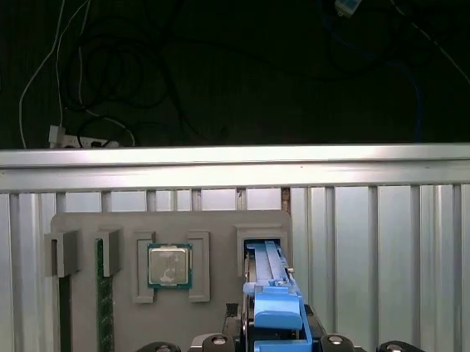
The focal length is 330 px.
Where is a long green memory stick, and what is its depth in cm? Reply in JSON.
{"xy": [105, 303], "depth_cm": 26.5}
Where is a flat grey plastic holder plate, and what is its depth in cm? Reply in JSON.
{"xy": [168, 327], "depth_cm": 28.3}
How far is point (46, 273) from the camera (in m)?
0.256
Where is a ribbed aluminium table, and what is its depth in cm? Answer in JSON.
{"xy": [404, 268], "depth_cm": 29.9}
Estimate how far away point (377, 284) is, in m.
0.299
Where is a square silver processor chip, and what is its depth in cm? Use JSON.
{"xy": [170, 265], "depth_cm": 27.0}
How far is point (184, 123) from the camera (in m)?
1.103
